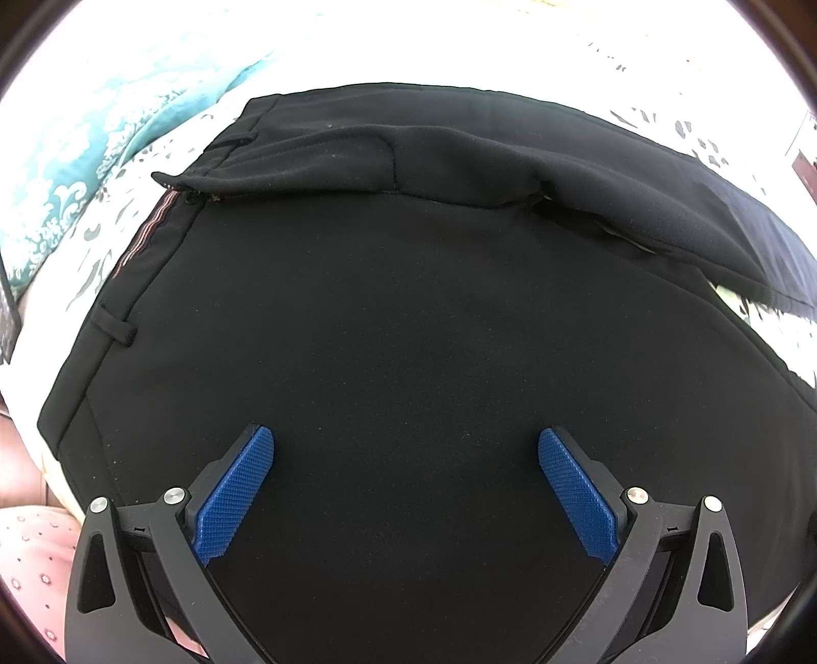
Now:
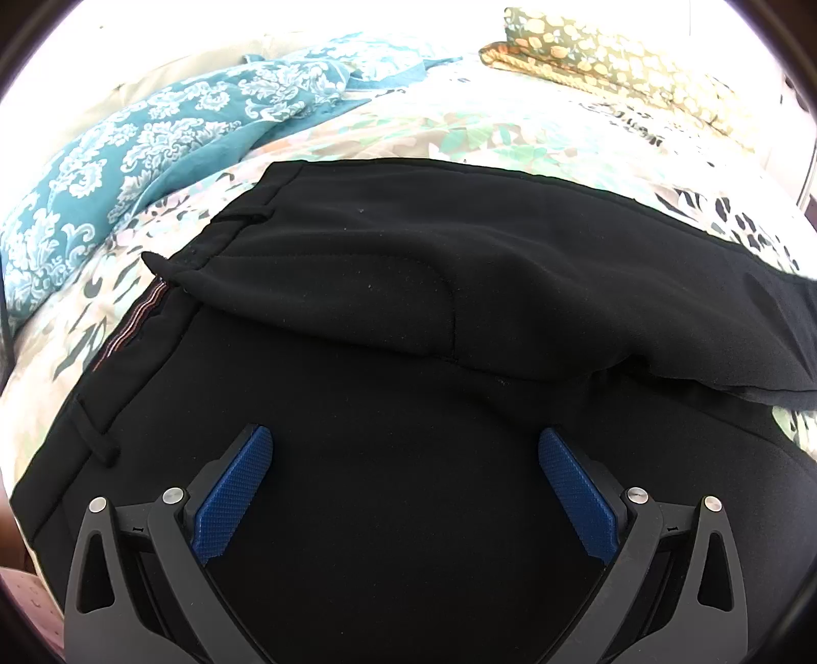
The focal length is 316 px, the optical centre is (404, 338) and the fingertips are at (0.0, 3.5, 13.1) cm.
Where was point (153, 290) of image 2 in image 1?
[157, 210]
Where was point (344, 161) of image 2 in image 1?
[314, 91]
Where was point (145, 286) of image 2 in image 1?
[149, 211]
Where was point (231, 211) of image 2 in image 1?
[220, 140]
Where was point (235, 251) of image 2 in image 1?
[229, 163]
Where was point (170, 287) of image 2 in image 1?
[174, 202]
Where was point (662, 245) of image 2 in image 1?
[600, 144]
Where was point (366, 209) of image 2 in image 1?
[334, 124]
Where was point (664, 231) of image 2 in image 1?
[606, 135]
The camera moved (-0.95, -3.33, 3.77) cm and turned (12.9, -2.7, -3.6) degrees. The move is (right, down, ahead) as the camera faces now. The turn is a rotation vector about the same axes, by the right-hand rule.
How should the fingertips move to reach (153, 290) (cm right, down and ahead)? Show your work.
In image 1: (157, 210)
Lens distortion: too large to triangulate
Depth by eye ≈ 15.1 cm
Right of the camera ≈ -15.8 cm
Down from the camera ≈ -3.0 cm
Offset = (right, down, depth) − fingertips = (-15.8, -3.0, 15.1) − (0.0, 3.5, 13.1) = (-15.8, -6.5, 2.0) cm
Would closing now pinch that exact spot? no
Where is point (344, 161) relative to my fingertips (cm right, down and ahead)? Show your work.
In image 1: (314, 91)
Lens distortion: too large to triangulate
Depth by eye ≈ 23.1 cm
Right of the camera ≈ -5.0 cm
Down from the camera ≈ -14.7 cm
Offset = (right, down, depth) − fingertips = (-5.0, -14.7, 23.1) − (0.0, 3.5, 13.1) = (-5.0, -18.2, 10.0) cm
Would closing now pinch that exact spot? no
